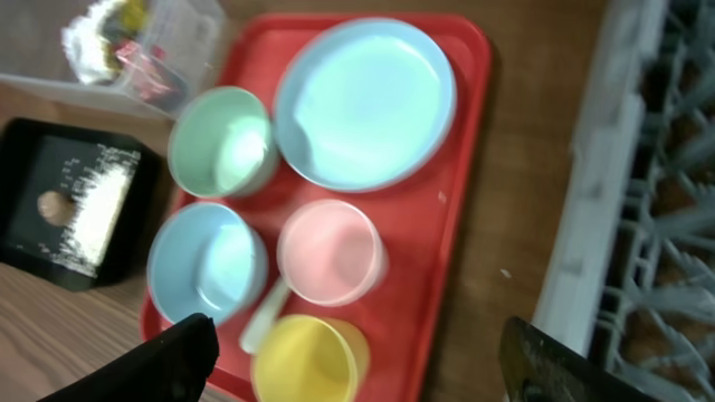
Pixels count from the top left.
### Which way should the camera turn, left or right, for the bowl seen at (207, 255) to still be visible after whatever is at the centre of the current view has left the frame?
left

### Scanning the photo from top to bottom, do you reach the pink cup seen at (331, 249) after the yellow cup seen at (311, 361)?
no

